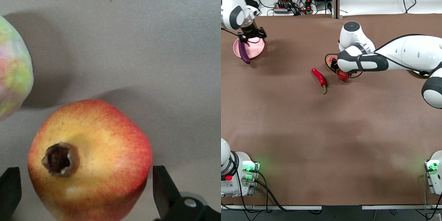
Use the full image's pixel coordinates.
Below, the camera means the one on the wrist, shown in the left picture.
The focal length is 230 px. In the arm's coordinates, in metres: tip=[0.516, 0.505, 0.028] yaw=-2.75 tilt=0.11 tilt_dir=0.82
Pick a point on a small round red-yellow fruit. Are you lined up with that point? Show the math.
Small round red-yellow fruit: at (90, 161)
Spot straight below the gripper: (87, 172)
Error right in the image ≈ 0.008 m
Error up in the image ≈ 0.027 m
Image right, in the arm's axes = (cos(yaw), sin(yaw)) = (cos(-2.75), sin(-2.75)) = (-0.924, -0.382)
Image up, in the arm's axes = (-sin(yaw), cos(yaw)) = (0.382, -0.924)
Move = error right × image right + error up × image up = 0.008 × (-0.924, -0.382) + 0.027 × (0.382, -0.924) = (0.003, -0.028) m
Goal = tip + move = (0.516, 0.505) + (0.003, -0.028) = (0.519, 0.477) m
Length of the move = √(0.003² + (-0.028)²) = 0.028 m
Lined up (within 0.02 m)? 0.028 ≥ 0.02, so no
